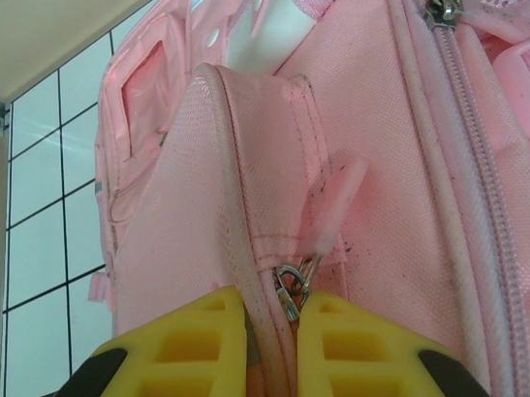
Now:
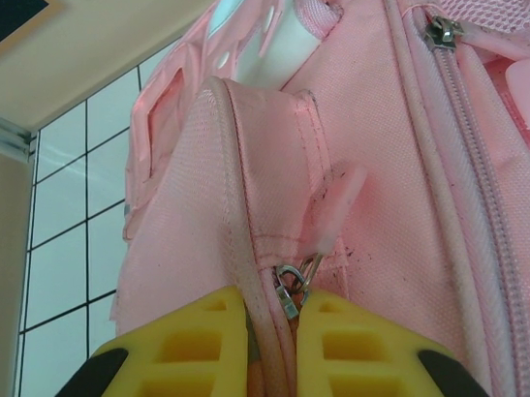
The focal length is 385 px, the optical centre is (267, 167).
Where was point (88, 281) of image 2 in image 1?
[67, 260]
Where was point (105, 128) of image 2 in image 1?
[79, 98]
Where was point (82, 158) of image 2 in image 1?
[58, 131]
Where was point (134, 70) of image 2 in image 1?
[106, 35]
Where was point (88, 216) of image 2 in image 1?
[65, 193]
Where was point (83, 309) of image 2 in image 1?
[63, 288]
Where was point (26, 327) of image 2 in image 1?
[9, 306]
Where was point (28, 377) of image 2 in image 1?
[13, 355]
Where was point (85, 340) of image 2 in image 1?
[66, 319]
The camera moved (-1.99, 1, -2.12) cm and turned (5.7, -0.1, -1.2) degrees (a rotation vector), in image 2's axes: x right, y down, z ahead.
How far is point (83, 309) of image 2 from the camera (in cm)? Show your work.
Match in image 1: (63, 288)
Lens distortion: small
Corrected for the turn = (63, 288) rotated by (-5.7, 0.1, 1.2) degrees = (53, 327)
Parallax in x = 53 - 83 = -30 px
Pixels from centre = 53 - 267 = -214 px
Depth = (focal length × move right - pixels from centre × move ahead) / parallax = (385 × (-1.99) - (-214) × (-2.12)) / (-30) = (-766.15 - 453.68) / (-30) = -1219.83 / (-30) = 40.7 cm
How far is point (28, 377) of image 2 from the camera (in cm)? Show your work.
Match in image 1: (13, 355)
Lens distortion: small
Corrected for the turn = (13, 355) rotated by (-5.7, 0.1, 1.2) degrees = (-5, 399)
Parallax in x = -5 - 28 = -33 px
Pixels from centre = -5 - 267 = -272 px
Depth = (focal length × move right - pixels from centre × move ahead) / parallax = (385 × (-1.99) - (-272) × (-2.12)) / (-33) = (-766.15 - 576.64) / (-33) = -1342.79 / (-33) = 40.7 cm
